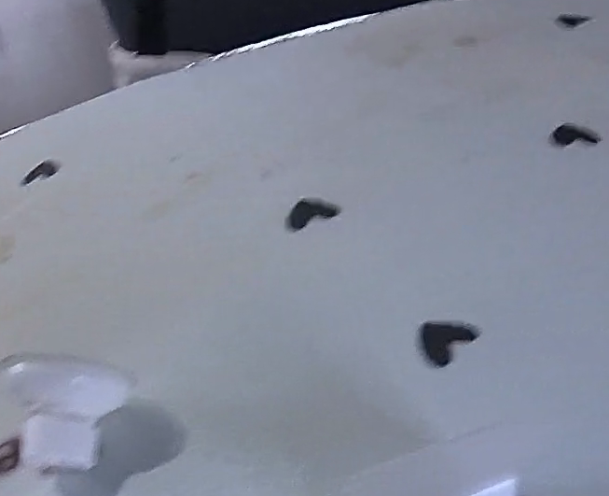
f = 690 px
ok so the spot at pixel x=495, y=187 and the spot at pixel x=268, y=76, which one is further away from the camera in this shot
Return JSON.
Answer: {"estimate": "spot at pixel x=268, y=76"}
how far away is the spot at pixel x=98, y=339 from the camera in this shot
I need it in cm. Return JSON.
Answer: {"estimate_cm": 32.7}
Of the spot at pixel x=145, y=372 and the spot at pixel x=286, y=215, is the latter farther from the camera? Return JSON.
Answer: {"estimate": true}
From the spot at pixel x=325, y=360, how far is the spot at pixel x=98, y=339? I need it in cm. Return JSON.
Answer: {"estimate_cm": 11.7}
